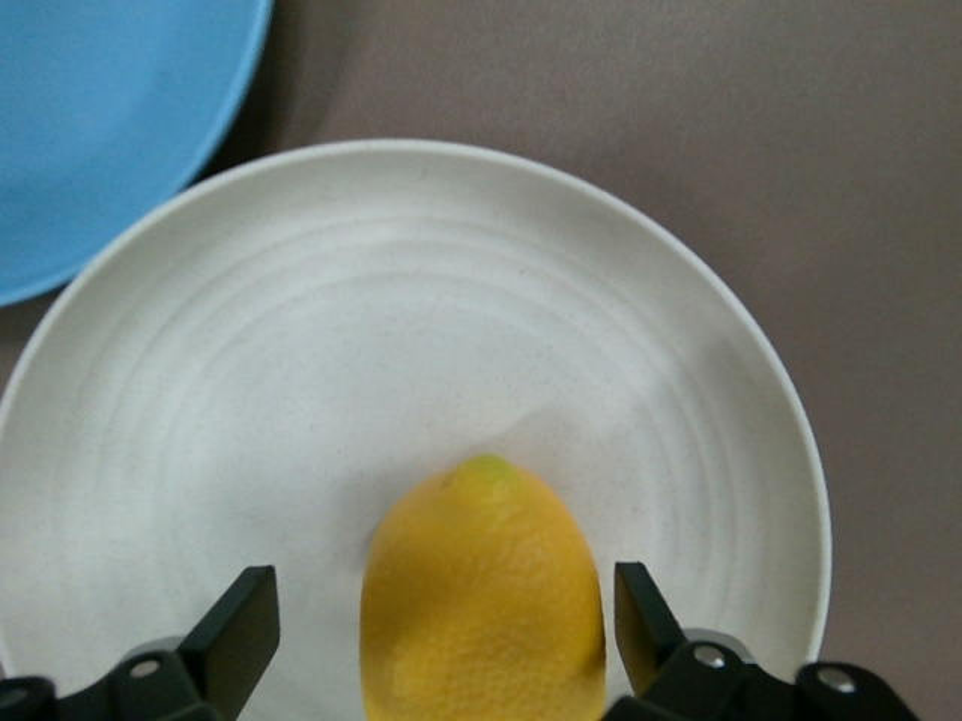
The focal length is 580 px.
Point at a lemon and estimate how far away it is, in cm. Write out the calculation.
Pixel: (484, 600)
Edges: (363, 588), (598, 588)
Size in pixels = 598 - 363 = 235 px
True size: about 5.5 cm
Depth = focal length * true size / size in pixels = 580 * 5.5 / 235 = 13.6 cm
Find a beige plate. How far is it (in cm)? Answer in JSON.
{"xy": [378, 314], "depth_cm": 16.0}
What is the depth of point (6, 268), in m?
0.147
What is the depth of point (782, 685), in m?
0.103
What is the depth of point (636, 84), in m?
0.159
